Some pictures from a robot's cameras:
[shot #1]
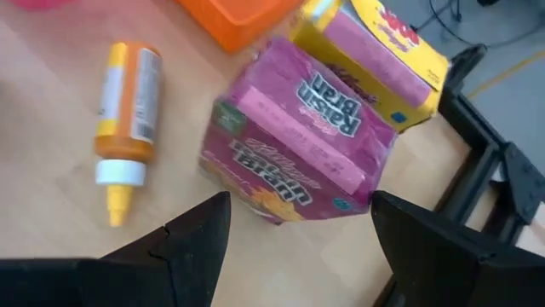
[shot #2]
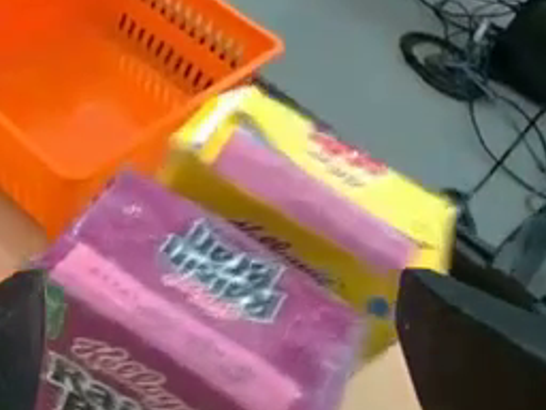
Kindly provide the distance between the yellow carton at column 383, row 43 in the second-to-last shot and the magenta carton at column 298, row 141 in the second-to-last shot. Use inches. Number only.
2.3

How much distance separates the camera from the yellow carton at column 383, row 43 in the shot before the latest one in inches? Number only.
4.6

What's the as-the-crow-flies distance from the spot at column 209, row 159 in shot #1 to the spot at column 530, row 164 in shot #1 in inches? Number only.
12.7

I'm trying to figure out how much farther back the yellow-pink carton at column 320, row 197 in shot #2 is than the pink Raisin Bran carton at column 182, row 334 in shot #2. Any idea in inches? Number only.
1.4

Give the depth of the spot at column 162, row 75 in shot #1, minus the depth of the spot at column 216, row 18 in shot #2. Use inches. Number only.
-5.3

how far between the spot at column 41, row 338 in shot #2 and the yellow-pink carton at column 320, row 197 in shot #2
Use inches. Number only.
3.7

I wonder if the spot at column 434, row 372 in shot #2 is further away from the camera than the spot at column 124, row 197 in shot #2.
No

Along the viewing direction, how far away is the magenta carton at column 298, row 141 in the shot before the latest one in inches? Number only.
4.0

